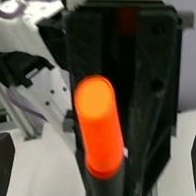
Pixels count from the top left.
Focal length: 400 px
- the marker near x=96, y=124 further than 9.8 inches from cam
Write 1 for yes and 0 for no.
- 0
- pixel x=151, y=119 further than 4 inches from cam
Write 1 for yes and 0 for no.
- 1
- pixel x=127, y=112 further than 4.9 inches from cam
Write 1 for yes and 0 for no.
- 1
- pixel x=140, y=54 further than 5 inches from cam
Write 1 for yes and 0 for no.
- 1
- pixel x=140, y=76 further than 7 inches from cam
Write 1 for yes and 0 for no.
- 1
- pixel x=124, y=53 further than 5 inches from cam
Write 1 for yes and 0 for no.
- 1
